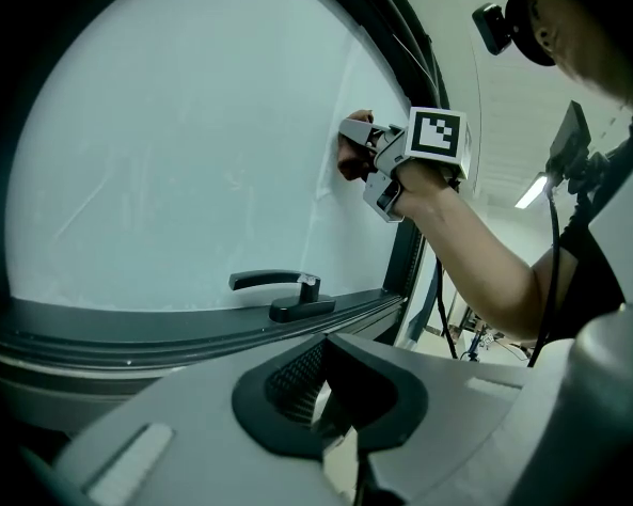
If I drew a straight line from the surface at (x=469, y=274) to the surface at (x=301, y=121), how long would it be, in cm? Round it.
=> 32 centimetres.
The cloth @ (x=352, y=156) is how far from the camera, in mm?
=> 230 millimetres.
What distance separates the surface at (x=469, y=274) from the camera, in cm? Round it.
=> 16 centimetres.
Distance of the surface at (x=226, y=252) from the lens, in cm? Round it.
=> 18 centimetres.
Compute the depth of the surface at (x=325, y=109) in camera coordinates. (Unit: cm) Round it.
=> 23 centimetres.
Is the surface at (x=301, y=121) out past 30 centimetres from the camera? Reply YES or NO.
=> NO.
